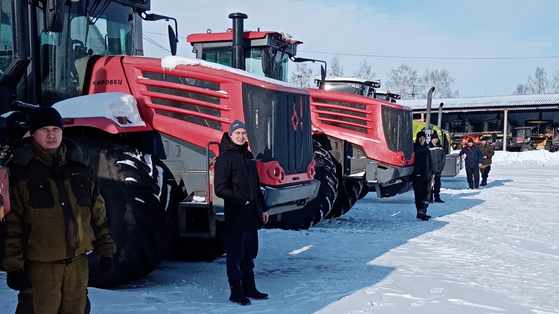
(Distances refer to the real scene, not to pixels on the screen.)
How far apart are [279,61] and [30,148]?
729 cm

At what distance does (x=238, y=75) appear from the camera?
530 centimetres

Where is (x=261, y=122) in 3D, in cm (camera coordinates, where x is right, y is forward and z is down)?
(-17, 536, -32)

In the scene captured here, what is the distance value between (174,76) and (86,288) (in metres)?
2.82

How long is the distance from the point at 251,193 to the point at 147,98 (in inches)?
61.2

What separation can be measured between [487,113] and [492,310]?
42340mm

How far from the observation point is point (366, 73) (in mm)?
75384

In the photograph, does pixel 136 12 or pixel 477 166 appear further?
pixel 477 166

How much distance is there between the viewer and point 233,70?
5.47 meters

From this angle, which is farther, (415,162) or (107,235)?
(415,162)

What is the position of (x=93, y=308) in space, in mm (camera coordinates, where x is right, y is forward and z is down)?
(-1455, 4456, 1182)

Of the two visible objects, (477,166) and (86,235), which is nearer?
(86,235)

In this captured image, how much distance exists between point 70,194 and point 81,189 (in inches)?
2.5

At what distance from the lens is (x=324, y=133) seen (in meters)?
9.61

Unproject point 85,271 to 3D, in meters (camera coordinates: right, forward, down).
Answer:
(-1.05, 3.10, 0.62)

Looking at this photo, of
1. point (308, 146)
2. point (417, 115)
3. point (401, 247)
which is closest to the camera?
point (308, 146)

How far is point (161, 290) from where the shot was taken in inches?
200

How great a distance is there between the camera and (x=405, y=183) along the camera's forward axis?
10.9 metres

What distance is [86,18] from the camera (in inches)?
228

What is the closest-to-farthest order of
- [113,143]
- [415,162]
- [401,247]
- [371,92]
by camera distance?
1. [113,143]
2. [401,247]
3. [415,162]
4. [371,92]

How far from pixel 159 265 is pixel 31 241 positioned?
317 centimetres

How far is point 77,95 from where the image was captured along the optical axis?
5.75 m

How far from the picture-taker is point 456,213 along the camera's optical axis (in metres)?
11.1
